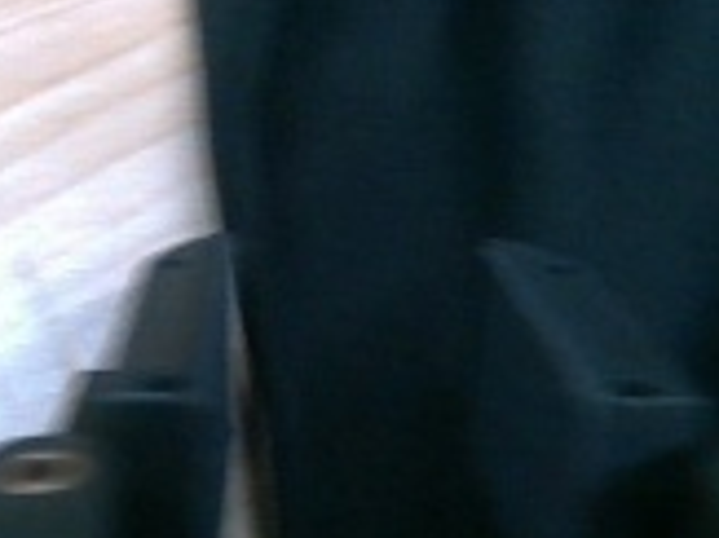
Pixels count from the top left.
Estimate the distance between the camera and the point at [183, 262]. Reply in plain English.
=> The camera is 0.094 m from the point at [183, 262].
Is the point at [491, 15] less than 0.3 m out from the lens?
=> yes
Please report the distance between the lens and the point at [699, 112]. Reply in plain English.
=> Approximately 0.126 m.
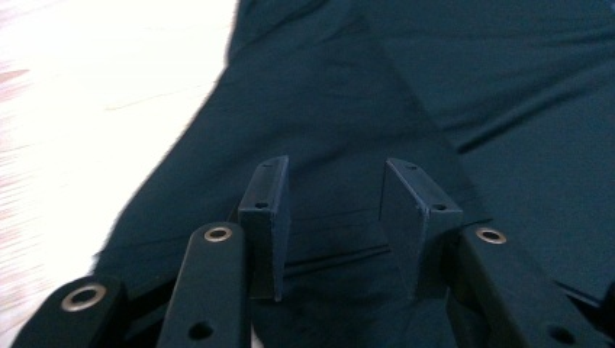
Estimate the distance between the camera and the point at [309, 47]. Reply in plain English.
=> The camera is 0.201 m from the point at [309, 47].
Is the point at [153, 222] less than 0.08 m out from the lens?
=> no
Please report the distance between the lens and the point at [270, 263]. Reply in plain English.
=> Approximately 0.077 m.
